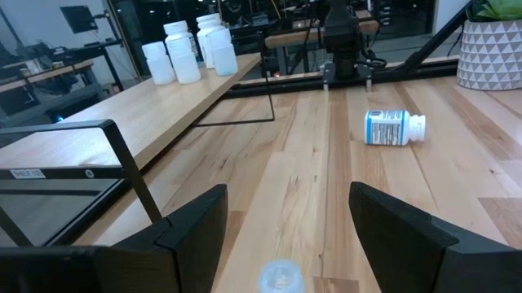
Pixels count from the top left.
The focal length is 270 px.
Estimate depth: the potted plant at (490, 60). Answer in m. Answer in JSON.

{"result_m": 0.492}

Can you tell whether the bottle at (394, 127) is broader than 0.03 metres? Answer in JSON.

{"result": true}

